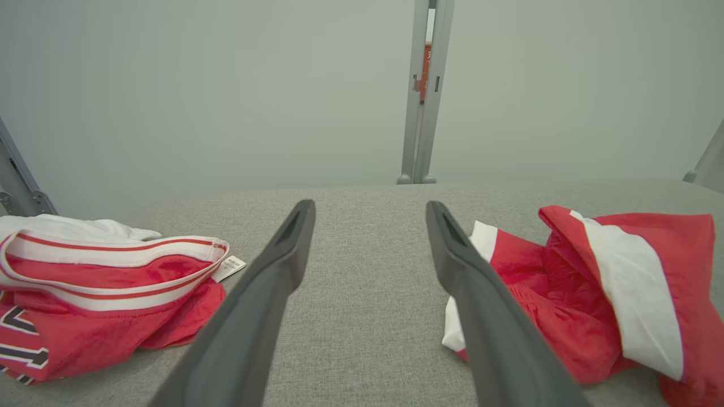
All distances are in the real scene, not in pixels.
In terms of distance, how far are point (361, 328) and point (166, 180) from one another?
71.8 centimetres

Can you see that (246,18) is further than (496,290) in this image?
Yes

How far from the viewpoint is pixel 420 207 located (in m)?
0.38

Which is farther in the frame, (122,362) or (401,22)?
(401,22)

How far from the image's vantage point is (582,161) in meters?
0.78

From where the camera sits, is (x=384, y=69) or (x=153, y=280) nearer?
(x=153, y=280)

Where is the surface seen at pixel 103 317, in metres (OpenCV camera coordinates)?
(-0.179, 0.086, 0.182)

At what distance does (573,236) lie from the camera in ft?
0.69

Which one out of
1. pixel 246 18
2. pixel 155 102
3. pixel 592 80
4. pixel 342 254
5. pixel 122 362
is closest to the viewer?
pixel 122 362

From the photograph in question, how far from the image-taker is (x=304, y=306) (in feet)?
0.79

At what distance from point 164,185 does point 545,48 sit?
1.00 meters

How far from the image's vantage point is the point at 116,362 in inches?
7.16

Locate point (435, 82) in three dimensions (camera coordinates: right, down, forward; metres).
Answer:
(0.171, -0.263, 0.643)

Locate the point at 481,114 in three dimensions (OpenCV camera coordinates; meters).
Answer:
(0.300, -0.200, 0.688)

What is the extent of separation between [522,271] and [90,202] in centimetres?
100.0

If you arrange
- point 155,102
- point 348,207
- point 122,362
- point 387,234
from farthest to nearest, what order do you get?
point 155,102
point 348,207
point 387,234
point 122,362

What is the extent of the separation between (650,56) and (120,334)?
1098 mm

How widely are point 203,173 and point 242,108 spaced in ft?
0.68

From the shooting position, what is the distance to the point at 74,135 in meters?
0.63

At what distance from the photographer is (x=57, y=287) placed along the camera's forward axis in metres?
0.19

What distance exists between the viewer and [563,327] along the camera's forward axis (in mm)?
187

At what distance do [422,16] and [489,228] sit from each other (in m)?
0.51

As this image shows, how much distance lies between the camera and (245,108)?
0.64m
